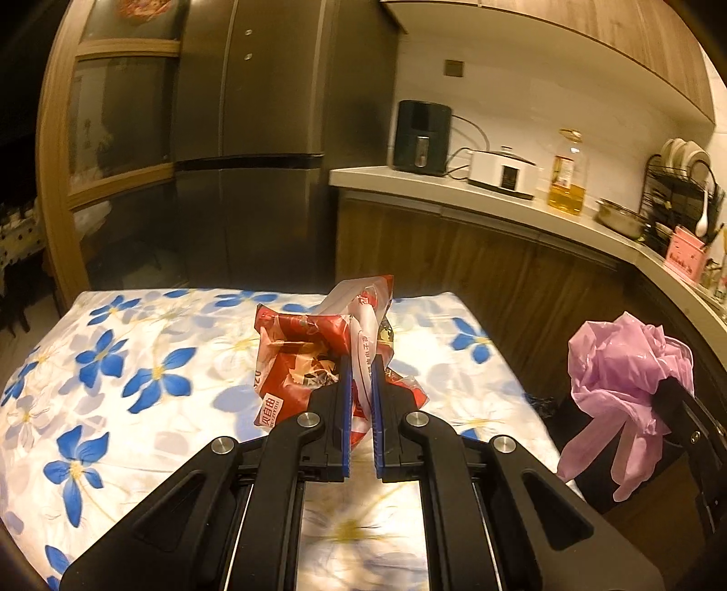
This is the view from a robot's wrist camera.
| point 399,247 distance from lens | 0.844 metres |
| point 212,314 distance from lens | 0.360 metres |
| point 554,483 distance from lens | 0.045 metres |
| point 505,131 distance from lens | 0.969 metres |
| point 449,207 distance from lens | 0.730 metres |
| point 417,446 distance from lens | 0.070 metres |
